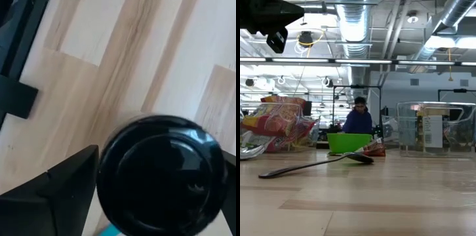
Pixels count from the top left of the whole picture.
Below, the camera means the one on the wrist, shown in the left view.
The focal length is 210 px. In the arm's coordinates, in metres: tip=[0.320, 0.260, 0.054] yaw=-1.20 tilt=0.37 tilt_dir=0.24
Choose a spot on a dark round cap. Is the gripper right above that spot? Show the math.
Dark round cap: at (160, 174)
Spot straight below the gripper: (154, 154)
Error right in the image ≈ -0.004 m
Error up in the image ≈ 0.001 m
Image right, in the arm's axes = (cos(yaw), sin(yaw)) = (cos(-1.20), sin(-1.20)) = (0.362, -0.932)
Image up, in the arm's axes = (-sin(yaw), cos(yaw)) = (0.932, 0.362)
Move = error right × image right + error up × image up = -0.004 × (0.362, -0.932) + 0.001 × (0.932, 0.362) = (-0.001, 0.004) m
New position = tip + move = (0.320, 0.260) + (-0.001, 0.004) = (0.319, 0.264) m
Length of the move = √((-0.001)² + 0.004²) = 0.004 m
Lined up (within 0.02 m)? 0.004 < 0.02, so yes
